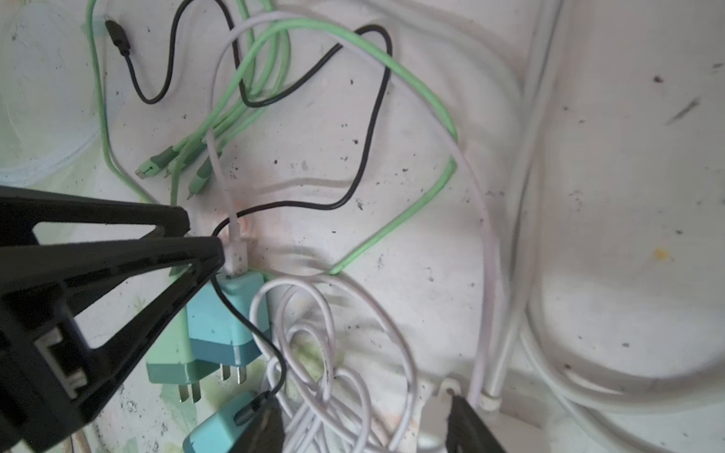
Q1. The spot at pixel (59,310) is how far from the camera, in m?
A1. 0.102 m.

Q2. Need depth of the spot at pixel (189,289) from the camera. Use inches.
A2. 5.9 in.

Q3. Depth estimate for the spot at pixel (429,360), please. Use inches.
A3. 6.2 in.

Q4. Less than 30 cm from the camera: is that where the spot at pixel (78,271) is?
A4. Yep.

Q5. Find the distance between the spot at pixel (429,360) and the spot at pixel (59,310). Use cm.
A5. 14.7 cm.

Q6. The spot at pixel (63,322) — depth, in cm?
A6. 10.7 cm.

